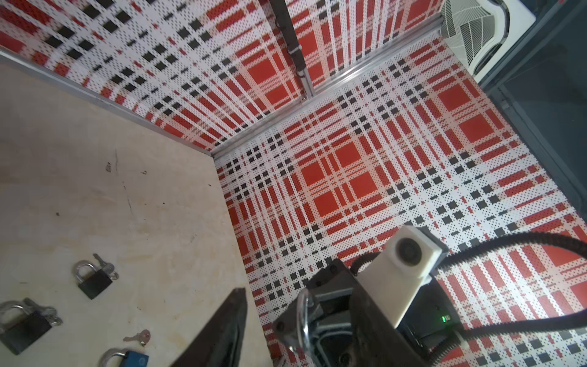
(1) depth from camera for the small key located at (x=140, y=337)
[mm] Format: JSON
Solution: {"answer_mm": 347}
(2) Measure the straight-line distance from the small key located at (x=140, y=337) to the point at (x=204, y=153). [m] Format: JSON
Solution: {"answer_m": 0.559}
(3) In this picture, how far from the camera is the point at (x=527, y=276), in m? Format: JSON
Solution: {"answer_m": 0.553}
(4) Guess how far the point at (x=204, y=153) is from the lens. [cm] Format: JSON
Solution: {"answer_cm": 77.9}
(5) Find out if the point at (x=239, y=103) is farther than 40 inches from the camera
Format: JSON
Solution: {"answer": false}
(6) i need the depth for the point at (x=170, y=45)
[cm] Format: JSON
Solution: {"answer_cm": 47.3}
